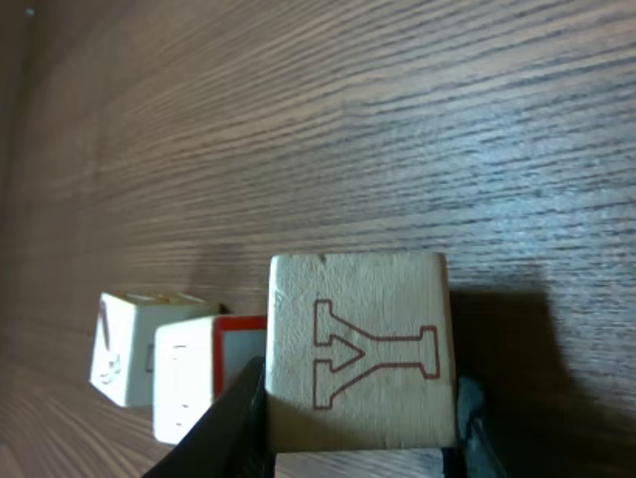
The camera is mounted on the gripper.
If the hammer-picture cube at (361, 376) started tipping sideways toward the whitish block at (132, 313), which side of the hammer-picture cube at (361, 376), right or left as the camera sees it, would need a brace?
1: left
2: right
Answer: 1
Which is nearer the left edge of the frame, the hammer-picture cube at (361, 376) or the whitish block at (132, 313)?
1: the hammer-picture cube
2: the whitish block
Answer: 2
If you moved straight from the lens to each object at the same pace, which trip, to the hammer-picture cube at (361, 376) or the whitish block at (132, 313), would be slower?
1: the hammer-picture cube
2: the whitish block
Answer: 2
